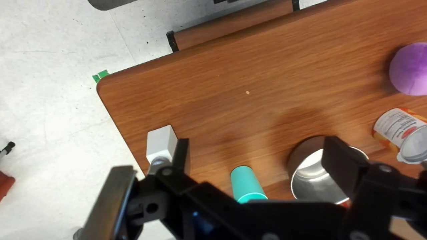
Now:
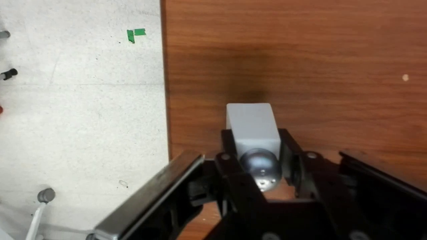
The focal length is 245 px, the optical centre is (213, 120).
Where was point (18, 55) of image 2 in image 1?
[10, 129]
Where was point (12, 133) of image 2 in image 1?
[31, 195]
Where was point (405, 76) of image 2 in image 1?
[247, 91]
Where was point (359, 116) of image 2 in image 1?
[235, 119]
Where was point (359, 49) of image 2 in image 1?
[215, 88]
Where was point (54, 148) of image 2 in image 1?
[71, 193]
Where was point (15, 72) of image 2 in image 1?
[13, 144]
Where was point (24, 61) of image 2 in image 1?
[17, 132]
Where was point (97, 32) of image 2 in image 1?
[68, 86]
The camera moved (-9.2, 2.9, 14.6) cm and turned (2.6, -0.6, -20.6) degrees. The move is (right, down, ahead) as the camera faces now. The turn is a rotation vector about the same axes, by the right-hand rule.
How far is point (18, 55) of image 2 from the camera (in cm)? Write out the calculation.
Match in image 1: (10, 129)
Lens distortion: small
With the camera's turn undone = (10, 129) rotated by (-2.6, 0.6, 20.6) degrees = (23, 69)
Shift in y = 69 - 55 = 14 px
Pixels from centre = 69 - 120 = -51 px
Depth = (focal length * move down - pixels from centre * move ahead) / shift = (245 * 2.9 - (-51) * 14.6) / 14 = (710.5 - (-744.6)) / 14 = 1455.1 / 14 = 103.9 cm
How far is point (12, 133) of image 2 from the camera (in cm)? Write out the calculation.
Match in image 1: (31, 195)
Lens distortion: small
With the camera's turn undone = (31, 195) rotated by (-2.6, 0.6, 20.6) degrees = (17, 138)
Shift in x = 17 - 12 = 5 px, too small to triangulate
Estimated depth ≈ 120.9 cm
